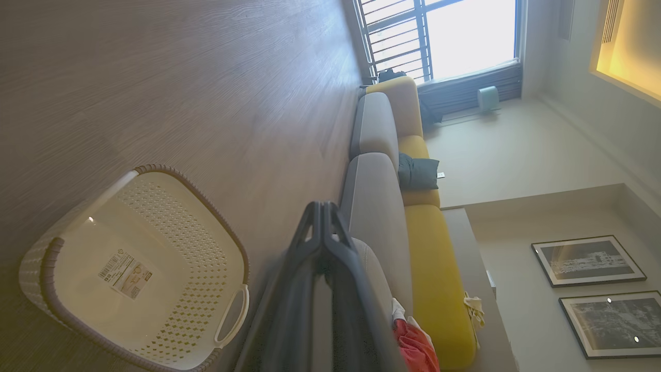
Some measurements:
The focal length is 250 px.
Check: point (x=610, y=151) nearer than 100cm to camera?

no

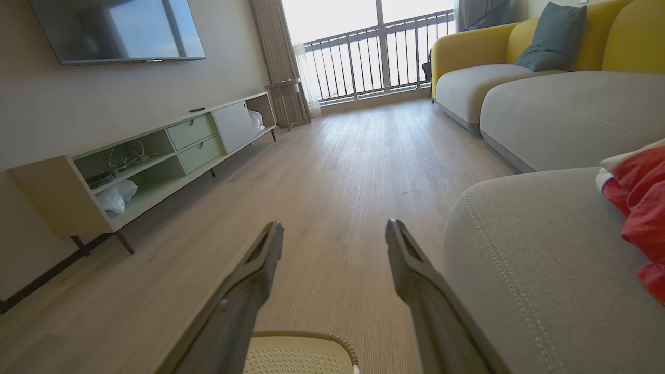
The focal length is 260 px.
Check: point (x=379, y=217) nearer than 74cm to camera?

no

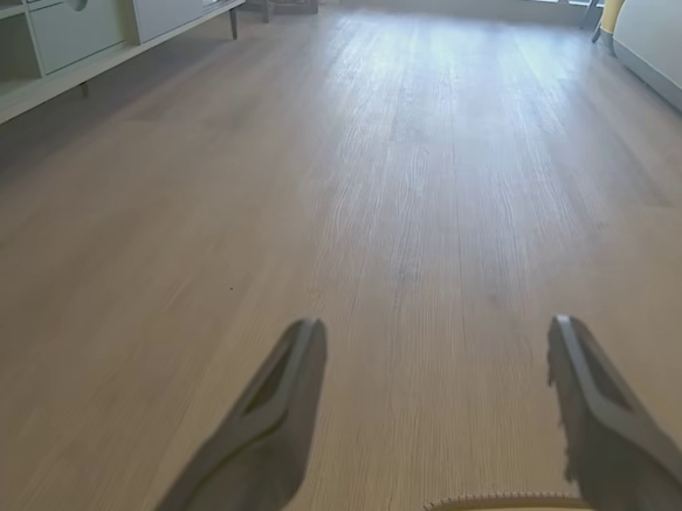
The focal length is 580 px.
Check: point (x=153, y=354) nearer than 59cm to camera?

no

